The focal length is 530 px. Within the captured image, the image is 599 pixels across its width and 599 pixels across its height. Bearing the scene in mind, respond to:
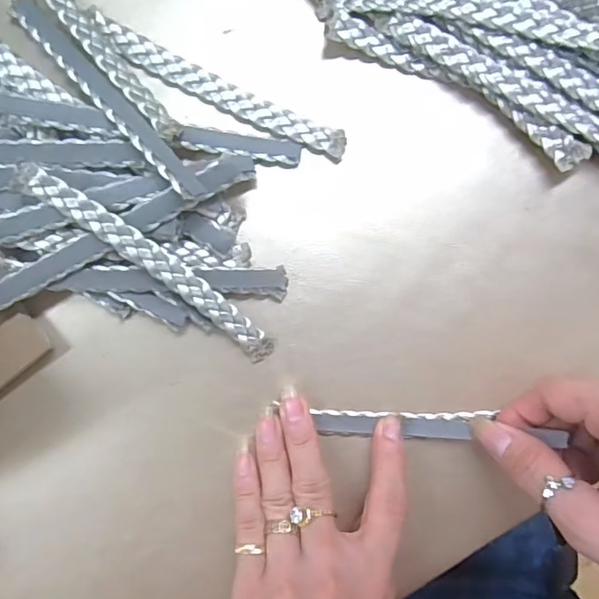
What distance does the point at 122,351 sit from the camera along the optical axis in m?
0.261

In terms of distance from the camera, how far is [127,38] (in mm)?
258

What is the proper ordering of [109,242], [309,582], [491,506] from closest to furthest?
[309,582] < [109,242] < [491,506]

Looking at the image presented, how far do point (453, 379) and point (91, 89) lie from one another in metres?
0.219

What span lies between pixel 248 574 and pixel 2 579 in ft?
0.440

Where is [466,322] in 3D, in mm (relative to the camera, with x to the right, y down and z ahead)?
(81, 12, 264)

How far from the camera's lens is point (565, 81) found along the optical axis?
10.08 inches

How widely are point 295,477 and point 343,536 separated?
34 mm

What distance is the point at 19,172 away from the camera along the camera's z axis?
227 mm

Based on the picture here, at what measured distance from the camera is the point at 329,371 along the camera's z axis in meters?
0.264

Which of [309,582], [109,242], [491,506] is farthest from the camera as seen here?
[491,506]

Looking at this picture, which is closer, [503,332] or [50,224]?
[50,224]

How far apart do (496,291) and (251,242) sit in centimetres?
12.2

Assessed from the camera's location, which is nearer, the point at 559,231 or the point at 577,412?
the point at 577,412

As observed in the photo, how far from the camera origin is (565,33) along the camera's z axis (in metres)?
0.250

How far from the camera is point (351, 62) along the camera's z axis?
0.266 meters

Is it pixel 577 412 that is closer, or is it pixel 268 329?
pixel 577 412

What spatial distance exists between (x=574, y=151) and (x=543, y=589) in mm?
296

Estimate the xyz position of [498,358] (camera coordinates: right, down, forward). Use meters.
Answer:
(0.096, 0.029, 0.262)

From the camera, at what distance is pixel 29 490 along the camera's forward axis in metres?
0.256

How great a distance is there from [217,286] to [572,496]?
0.174 meters

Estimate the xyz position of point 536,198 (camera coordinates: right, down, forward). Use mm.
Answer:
(115, -49, 267)

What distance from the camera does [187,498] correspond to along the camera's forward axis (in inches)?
10.35
